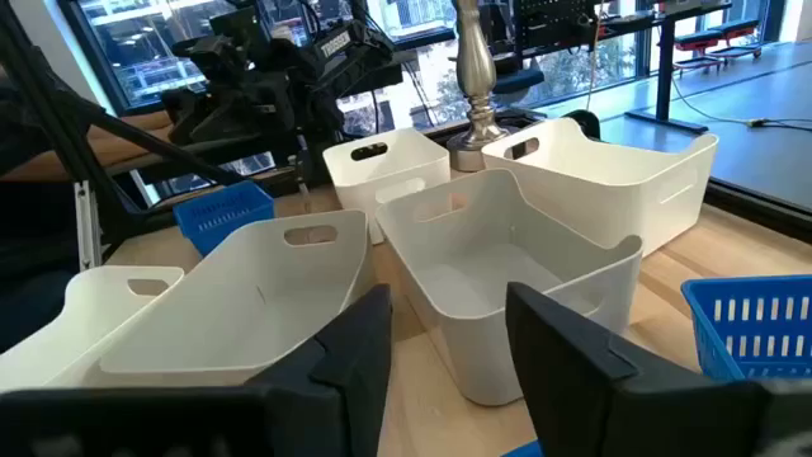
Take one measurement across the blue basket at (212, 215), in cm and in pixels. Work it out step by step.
True size ≈ 11.1 cm
Edge pixels: (184, 234), (262, 190)
Apparent size = sqrt((262 - 184)^2 + (234 - 190)^2) = 90 px
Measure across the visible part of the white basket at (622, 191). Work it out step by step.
True size ≈ 16.8 cm
Edge pixels: (516, 176), (702, 197)
Apparent size = sqrt((702 - 516)^2 + (197 - 176)^2) = 187 px
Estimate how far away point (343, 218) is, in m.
0.400
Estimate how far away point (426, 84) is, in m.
3.167
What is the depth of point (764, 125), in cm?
278.5
